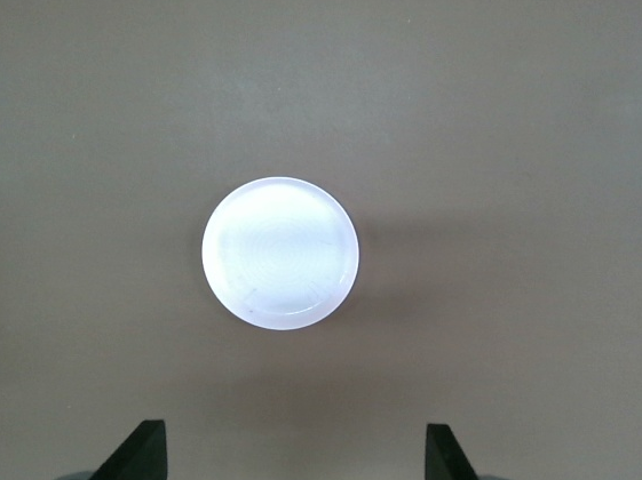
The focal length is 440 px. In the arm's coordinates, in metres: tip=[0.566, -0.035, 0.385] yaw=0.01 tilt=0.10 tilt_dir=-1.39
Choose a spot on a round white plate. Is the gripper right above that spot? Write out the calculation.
Round white plate: at (278, 245)
Where the gripper would land: (311, 253)
Gap right in the image ~ -0.039 m
Gap up in the image ~ 0.010 m
Image right, in the arm's axes = (cos(yaw), sin(yaw)) = (cos(0.01), sin(0.01)) = (1.000, 0.010)
Image up, in the arm's axes = (-sin(yaw), cos(yaw)) = (-0.010, 1.000)
Move = gap right * image right + gap up * image up = -0.039 * (1.000, 0.010) + 0.010 * (-0.010, 1.000) = (-0.039, 0.010) m
New position = tip + move = (0.566, -0.035) + (-0.039, 0.010) = (0.527, -0.025) m
Length of the move = sqrt((-0.039)**2 + 0.010**2) = 0.040 m
Lined up (within 0.02 m)? 0.040 >= 0.02, so no
